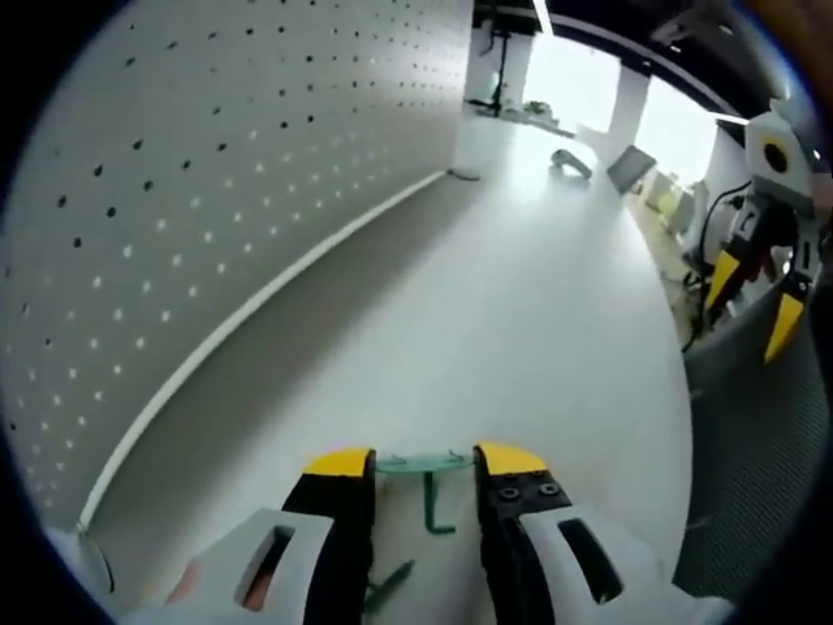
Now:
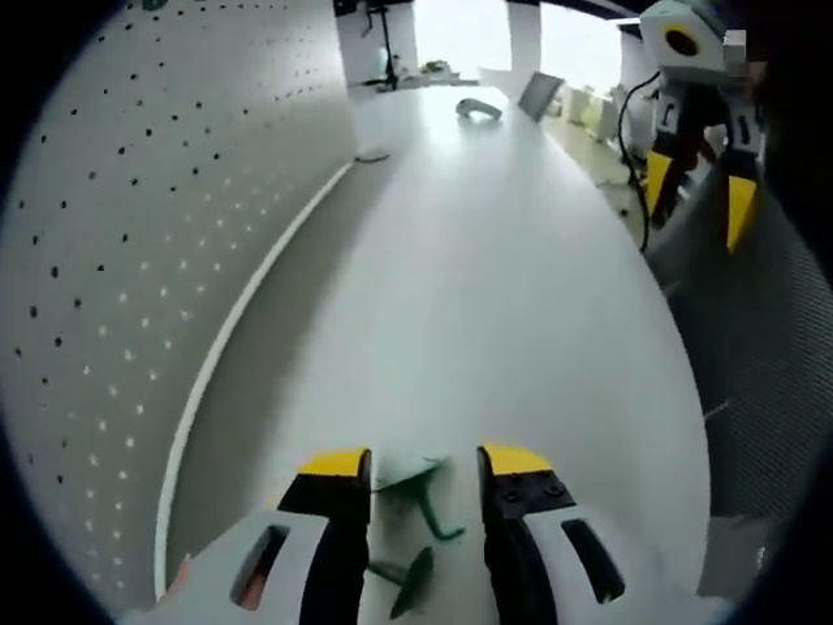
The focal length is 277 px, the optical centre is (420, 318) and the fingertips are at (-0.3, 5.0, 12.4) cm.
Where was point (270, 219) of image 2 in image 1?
[342, 203]
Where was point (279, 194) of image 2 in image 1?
[358, 182]
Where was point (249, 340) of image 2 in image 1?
[280, 314]
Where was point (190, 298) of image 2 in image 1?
[234, 253]
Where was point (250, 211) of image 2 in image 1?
[326, 187]
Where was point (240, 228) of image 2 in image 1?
[310, 201]
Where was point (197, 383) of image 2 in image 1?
[208, 338]
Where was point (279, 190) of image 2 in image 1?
[360, 177]
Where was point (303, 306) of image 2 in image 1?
[351, 298]
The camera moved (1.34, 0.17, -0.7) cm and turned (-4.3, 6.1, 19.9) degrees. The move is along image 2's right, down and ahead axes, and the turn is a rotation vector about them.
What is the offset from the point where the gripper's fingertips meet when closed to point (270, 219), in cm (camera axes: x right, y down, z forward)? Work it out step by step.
Same point in image 1: (342, 203)
Lens distortion: too large to triangulate
Depth by eye ≈ 23.7 cm
Right of the camera ≈ -15.2 cm
Down from the camera ≈ -10.0 cm
From the fingertips = (right, down, depth) - fingertips = (-15.2, -10.0, 23.7) - (-0.3, 5.0, 12.4) = (-14.9, -15.0, 11.3) cm
Between the fingers? no
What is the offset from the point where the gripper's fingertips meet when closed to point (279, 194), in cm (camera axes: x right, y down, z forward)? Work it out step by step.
Same point in image 1: (358, 182)
Lens distortion: too large to triangulate
Depth by eye ≈ 24.2 cm
Right of the camera ≈ -14.8 cm
Down from the camera ≈ -13.0 cm
From the fingertips = (right, down, depth) - fingertips = (-14.8, -13.0, 24.2) - (-0.3, 5.0, 12.4) = (-14.5, -18.0, 11.8) cm
Between the fingers? no
